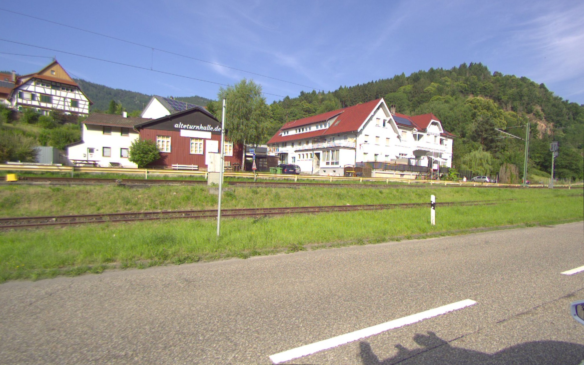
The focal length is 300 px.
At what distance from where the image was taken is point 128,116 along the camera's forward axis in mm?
42039

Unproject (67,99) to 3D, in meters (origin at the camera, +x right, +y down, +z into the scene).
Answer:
(-42.72, -15.49, 56.45)

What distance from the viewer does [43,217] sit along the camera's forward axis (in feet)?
30.6

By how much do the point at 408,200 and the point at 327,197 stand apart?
507 centimetres

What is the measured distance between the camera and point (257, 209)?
13.0 metres

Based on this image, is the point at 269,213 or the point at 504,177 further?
the point at 504,177

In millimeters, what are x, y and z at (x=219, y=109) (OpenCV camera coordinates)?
(-1675, -1615, 6714)

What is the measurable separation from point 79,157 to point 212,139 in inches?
590

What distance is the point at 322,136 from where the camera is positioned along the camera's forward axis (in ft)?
166

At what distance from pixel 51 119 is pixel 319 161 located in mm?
42568

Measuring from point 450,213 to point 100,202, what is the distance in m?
14.0

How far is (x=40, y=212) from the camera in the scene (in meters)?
9.89

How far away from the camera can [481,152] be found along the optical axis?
7788 cm

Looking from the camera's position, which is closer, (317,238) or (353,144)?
(317,238)

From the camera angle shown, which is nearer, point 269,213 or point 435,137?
point 269,213

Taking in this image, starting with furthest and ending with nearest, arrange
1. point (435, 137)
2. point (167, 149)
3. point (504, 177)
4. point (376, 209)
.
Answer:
1. point (504, 177)
2. point (435, 137)
3. point (167, 149)
4. point (376, 209)

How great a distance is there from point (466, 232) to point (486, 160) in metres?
81.0

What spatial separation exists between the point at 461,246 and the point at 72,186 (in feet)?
44.9

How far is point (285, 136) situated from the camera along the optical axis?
59931 mm

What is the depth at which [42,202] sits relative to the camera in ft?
34.1

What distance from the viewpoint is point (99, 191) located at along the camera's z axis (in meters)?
11.9

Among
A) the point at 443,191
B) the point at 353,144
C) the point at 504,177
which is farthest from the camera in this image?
the point at 504,177

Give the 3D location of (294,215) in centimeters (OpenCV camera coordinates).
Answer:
(2, 109, 1113)
